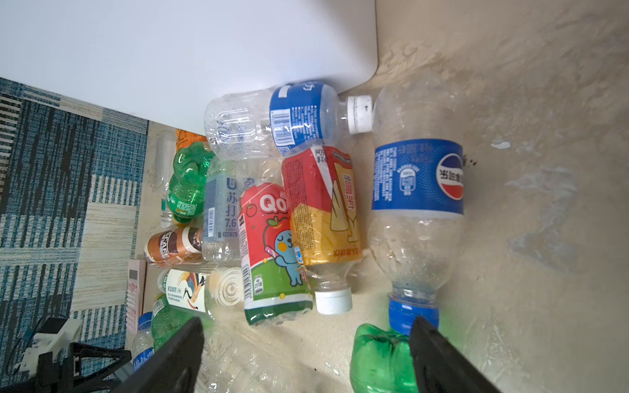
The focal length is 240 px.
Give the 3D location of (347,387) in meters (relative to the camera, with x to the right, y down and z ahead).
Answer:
(0.029, 0.159, 0.223)

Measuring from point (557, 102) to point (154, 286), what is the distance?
667 millimetres

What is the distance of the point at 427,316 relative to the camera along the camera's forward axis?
15.3 cm

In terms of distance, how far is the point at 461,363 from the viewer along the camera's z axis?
0.072 meters

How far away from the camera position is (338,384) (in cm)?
22.9

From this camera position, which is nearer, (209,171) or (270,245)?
(270,245)

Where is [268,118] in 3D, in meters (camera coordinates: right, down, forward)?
(-0.043, -0.067, 0.223)

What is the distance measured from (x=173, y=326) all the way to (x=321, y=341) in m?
0.223

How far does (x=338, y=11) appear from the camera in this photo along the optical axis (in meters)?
0.177

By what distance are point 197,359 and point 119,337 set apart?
80.0 cm

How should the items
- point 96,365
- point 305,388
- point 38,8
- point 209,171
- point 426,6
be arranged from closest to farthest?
point 38,8 < point 426,6 < point 305,388 < point 209,171 < point 96,365

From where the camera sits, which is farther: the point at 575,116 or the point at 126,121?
the point at 126,121

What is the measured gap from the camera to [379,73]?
238mm

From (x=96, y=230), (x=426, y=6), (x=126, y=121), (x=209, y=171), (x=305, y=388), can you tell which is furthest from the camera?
(x=126, y=121)

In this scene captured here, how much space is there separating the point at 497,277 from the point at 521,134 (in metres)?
0.090

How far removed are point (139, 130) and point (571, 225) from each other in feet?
3.015

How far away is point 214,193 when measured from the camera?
299 millimetres

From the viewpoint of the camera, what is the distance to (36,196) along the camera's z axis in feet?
1.803

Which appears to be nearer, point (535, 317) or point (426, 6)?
point (535, 317)

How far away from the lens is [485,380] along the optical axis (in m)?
0.067

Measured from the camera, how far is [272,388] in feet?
0.906

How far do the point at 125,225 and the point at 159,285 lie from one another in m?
0.414

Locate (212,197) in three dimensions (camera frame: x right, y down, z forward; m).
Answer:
(-0.127, 0.001, 0.301)
